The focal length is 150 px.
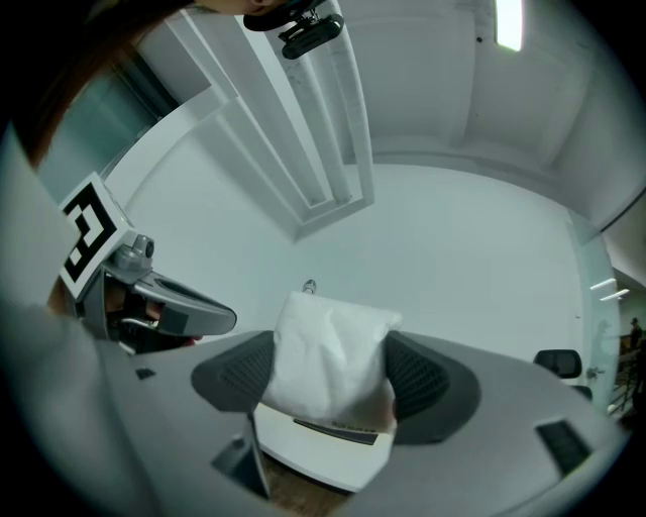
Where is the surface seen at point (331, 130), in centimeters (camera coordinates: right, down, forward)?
(2.9, -70.0, 70.6)

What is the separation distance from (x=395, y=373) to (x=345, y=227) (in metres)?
1.060

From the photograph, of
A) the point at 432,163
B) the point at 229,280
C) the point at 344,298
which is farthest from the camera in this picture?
the point at 432,163

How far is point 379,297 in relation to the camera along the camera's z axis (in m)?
0.805

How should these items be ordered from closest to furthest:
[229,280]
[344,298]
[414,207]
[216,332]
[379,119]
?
[216,332]
[229,280]
[344,298]
[414,207]
[379,119]

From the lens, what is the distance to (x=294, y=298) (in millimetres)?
103

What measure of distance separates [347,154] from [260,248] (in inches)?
59.29

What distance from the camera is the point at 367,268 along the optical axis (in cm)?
90.1

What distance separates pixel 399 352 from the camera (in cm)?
6.8

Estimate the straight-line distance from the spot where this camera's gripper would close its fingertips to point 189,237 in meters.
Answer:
0.718

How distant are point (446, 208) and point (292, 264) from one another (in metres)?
1.190

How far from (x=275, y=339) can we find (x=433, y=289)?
0.893 m

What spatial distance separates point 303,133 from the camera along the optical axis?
31.95 inches

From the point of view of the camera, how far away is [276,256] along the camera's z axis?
3.363 ft

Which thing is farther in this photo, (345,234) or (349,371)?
(345,234)

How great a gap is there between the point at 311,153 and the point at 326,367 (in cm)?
115.9

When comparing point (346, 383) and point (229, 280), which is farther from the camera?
point (229, 280)

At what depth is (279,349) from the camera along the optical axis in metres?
0.085

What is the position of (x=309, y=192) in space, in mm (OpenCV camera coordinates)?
(-145, -548, 1239)

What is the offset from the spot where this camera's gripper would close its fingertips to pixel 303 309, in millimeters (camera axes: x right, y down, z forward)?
(-8, -17, -8)

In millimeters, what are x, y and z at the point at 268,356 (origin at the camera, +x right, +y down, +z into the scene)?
(-35, 62, 80)

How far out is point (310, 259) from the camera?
1.068 meters

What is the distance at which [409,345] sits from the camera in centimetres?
6.2

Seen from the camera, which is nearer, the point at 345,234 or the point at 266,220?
the point at 266,220

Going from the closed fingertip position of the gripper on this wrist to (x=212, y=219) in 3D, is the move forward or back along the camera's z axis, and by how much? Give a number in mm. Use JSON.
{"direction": "forward", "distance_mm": 497}

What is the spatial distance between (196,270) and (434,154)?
231.3 cm

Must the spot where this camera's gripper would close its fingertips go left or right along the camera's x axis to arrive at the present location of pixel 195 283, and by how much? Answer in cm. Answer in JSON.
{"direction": "left", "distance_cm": 58.3}
